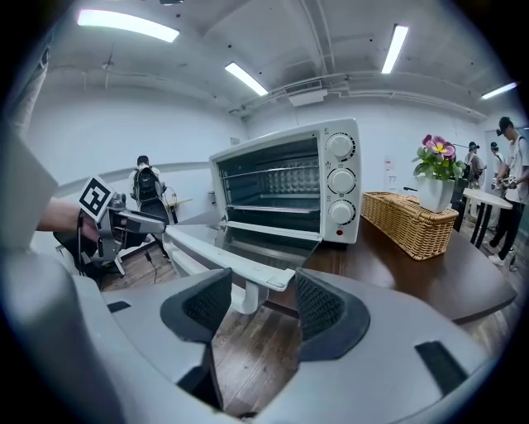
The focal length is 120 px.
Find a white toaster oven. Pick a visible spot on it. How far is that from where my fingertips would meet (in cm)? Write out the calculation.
Where the fingertips would meet: at (256, 268), depth ≈ 10.7 cm
White toaster oven: at (293, 183), depth ≈ 51.6 cm
Forward = object depth - fingertip depth = 51.6 - 10.7 = 40.9 cm
Right of the fingertips ≈ 12.7 cm
Down from the fingertips ≈ -16.1 cm
Distance = √(forward² + right² + down²) = √(40.9² + 12.7² + (-16.1)²) = 45.8 cm
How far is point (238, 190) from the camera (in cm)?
47.7
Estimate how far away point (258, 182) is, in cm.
58.1
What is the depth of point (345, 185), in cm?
19.5
